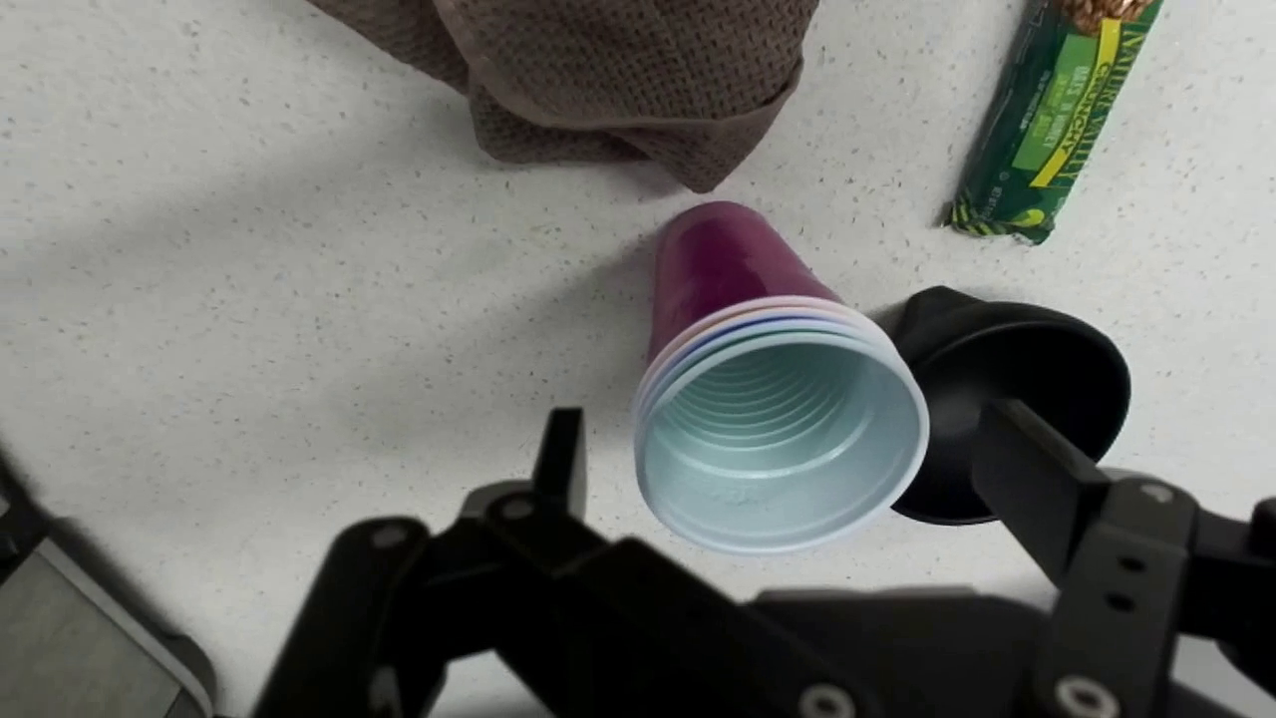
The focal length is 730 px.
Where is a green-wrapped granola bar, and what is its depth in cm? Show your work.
Position in the image: (1083, 36)
Opposite edges: (1000, 87), (1099, 133)
Size in pixels = √((1099 − 1000)² + (133 − 87)²) = 109 px
Actual size ≈ 4.3 cm
Distance = focal length × actual size ÷ size in pixels = 730 × 4.3 ÷ 109 = 28.8 cm
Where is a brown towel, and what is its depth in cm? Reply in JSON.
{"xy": [595, 78], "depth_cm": 24.5}
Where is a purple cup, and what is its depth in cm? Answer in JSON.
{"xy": [729, 262], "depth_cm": 25.1}
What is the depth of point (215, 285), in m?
0.338
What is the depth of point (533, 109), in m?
0.240
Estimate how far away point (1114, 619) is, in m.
0.085
